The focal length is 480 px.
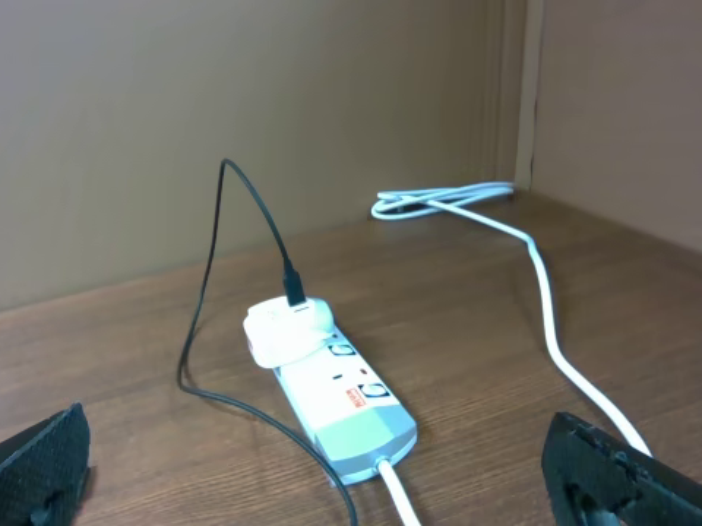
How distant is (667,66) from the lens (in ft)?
1.63

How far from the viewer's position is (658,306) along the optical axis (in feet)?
1.42

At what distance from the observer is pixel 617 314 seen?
42.8 centimetres

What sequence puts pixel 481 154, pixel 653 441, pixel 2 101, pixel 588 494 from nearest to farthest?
pixel 588 494, pixel 653 441, pixel 2 101, pixel 481 154

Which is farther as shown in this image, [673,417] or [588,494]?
[673,417]

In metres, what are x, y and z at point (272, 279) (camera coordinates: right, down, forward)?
(-0.091, 0.019, 0.545)

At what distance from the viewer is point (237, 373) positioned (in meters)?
0.40

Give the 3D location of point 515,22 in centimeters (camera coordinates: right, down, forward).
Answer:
(21.9, -32.2, 64.8)

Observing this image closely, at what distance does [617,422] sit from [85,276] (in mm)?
565

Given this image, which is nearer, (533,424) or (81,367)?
(533,424)

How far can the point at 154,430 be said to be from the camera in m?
0.35

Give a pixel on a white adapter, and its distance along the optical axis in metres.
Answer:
(287,323), 0.358 metres

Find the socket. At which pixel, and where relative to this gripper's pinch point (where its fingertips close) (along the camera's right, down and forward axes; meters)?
[342, 402], offset (0.001, 0.060, 0.228)

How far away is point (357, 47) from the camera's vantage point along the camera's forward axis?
1.907 feet

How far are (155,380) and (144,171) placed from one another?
26.4 centimetres

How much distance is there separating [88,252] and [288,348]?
34.5 centimetres

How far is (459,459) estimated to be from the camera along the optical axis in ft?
1.00

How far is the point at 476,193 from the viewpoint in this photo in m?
0.68

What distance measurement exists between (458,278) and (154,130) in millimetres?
379
